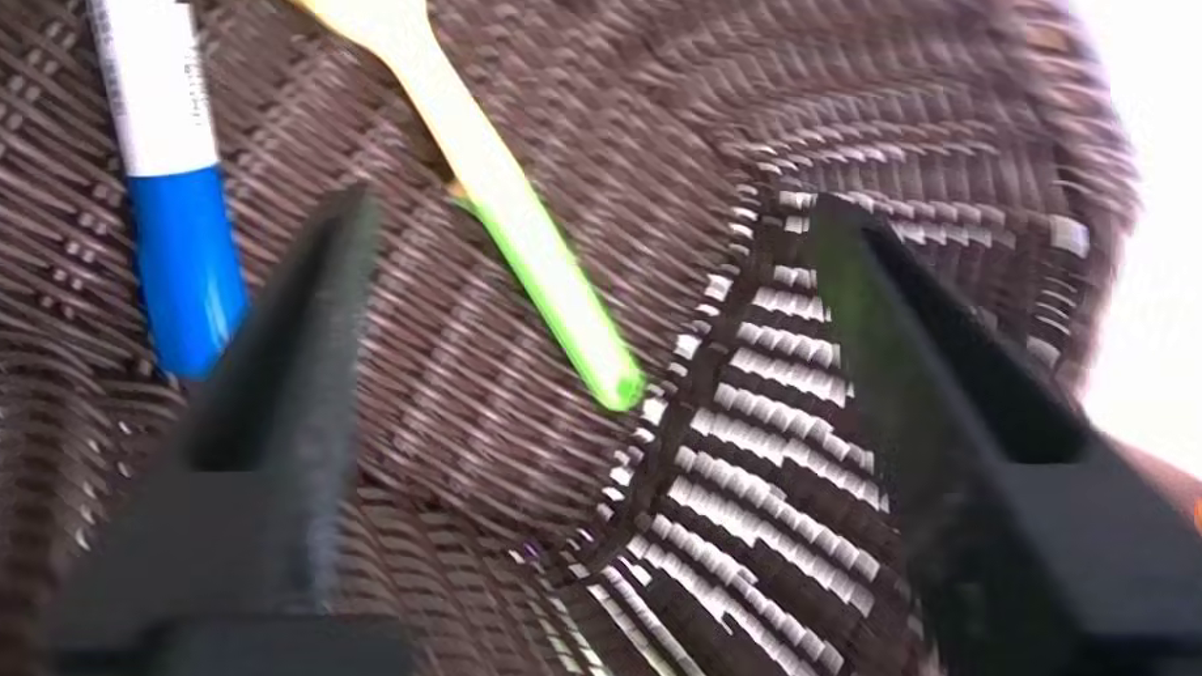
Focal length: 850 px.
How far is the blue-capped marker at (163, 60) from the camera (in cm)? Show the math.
Actual size ≈ 1.7 cm
Edge pixels: (102, 73), (199, 54)
Size in pixels = √((199 - 102)² + (73 - 54)²) = 99 px
Depth = focal length · actual size / size in pixels = 850 · 1.7 / 99 = 14.6 cm
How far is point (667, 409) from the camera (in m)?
0.257
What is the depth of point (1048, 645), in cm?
7.2
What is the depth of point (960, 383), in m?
0.095
